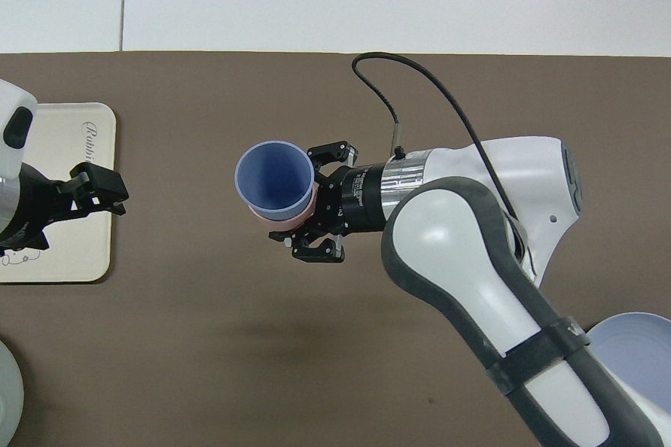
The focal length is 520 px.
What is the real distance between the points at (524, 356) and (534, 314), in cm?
2.8
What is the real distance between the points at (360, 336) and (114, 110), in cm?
56.8
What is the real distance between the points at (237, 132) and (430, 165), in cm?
48.9
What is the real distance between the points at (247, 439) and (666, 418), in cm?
63.7
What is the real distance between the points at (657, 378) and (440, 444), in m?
0.37
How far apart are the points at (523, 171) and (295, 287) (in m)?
0.48
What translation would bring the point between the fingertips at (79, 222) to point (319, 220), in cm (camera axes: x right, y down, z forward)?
26.0, -0.5, 2.7
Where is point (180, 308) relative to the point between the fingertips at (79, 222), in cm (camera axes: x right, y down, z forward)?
2.2, 11.4, 29.0
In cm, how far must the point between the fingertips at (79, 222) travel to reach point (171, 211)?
31.9
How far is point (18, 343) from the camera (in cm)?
84.2
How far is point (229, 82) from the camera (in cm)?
89.3
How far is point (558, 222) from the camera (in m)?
0.44
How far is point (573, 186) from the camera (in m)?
0.44
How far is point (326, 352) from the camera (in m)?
0.84
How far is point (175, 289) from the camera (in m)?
0.85
